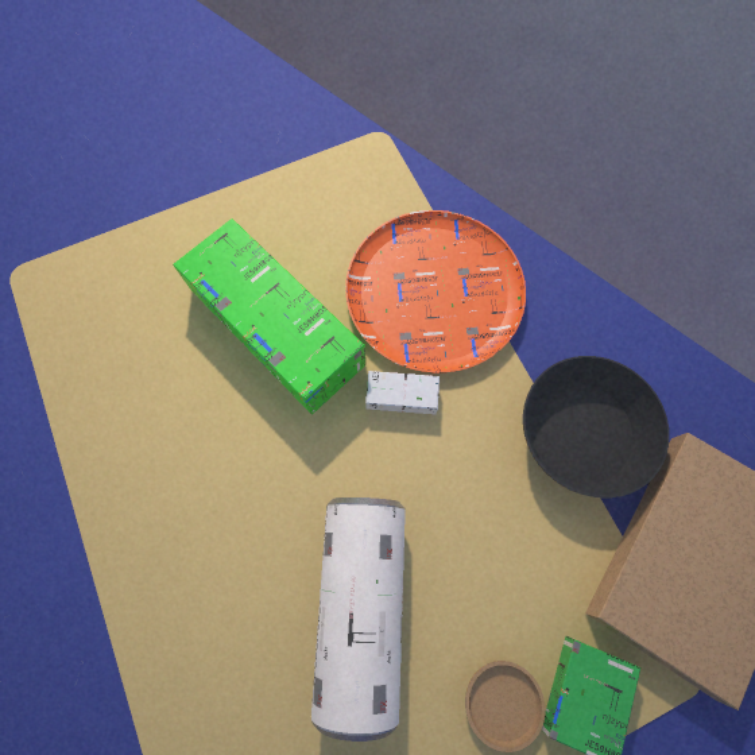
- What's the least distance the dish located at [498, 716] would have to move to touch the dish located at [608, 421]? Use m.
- approximately 0.119 metres
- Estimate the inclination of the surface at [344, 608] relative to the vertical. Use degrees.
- approximately 69 degrees
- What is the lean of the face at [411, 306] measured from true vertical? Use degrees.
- approximately 90 degrees
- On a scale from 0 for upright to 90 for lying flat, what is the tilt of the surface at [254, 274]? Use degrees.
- approximately 90 degrees
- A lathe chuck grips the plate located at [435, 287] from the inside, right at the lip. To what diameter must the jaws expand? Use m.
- approximately 0.142 metres
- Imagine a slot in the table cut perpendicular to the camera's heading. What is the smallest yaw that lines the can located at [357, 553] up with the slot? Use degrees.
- approximately 87 degrees
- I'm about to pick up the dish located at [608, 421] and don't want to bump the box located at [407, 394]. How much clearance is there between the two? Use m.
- approximately 0.060 metres
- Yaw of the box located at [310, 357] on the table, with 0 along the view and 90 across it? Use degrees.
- approximately 45 degrees
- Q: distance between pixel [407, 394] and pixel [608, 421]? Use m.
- approximately 0.154 metres
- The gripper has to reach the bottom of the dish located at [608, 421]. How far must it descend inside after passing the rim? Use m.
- approximately 0.027 metres
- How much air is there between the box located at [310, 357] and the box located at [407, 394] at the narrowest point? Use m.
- approximately 0.009 metres
